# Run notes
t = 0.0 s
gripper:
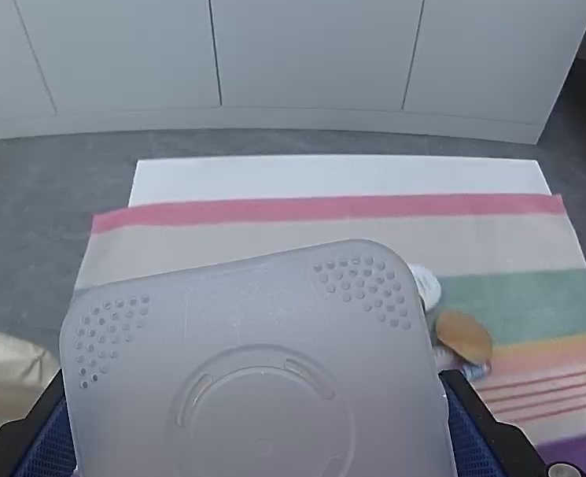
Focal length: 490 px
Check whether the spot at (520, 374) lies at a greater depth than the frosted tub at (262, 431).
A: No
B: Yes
B
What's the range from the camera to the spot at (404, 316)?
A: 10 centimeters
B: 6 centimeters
A
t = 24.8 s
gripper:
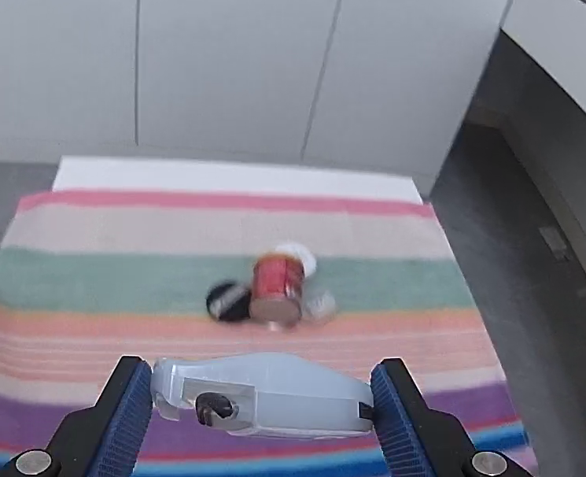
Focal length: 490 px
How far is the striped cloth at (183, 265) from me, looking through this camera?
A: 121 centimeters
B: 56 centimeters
B
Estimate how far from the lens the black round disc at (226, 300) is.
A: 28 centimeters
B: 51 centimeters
B
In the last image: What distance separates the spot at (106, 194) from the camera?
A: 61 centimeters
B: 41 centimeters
A
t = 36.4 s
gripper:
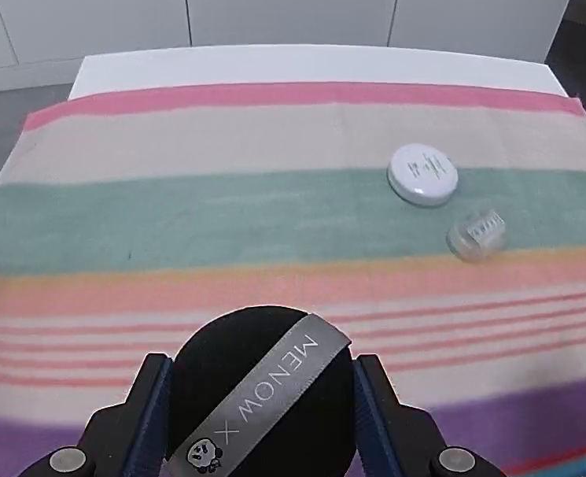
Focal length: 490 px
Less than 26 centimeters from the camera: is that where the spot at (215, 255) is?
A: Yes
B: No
B
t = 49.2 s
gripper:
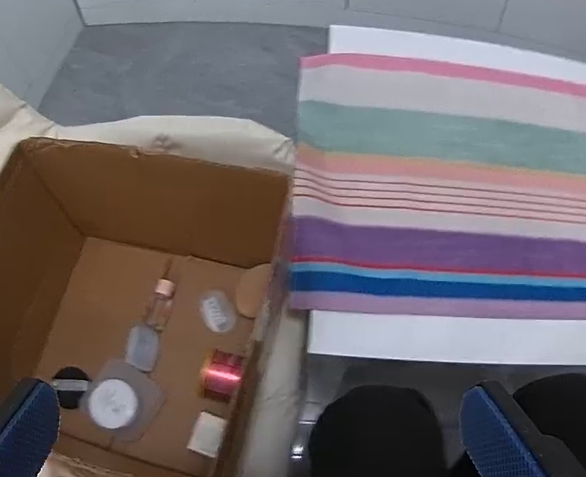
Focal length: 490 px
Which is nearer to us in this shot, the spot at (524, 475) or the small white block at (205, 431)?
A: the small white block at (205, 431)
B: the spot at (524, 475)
B
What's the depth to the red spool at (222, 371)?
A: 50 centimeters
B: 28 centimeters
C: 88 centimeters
A
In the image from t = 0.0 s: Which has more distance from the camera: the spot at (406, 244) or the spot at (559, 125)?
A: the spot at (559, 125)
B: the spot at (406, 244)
A
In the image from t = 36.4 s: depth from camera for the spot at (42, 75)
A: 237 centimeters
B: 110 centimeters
B
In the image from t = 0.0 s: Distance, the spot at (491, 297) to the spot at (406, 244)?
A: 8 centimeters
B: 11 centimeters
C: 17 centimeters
B
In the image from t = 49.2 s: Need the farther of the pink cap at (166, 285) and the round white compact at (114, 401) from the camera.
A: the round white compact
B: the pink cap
B
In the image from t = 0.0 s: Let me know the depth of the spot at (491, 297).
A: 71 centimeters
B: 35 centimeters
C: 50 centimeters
C
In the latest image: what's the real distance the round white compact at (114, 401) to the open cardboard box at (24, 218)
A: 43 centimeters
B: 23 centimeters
B
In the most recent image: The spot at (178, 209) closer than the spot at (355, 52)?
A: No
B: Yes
B
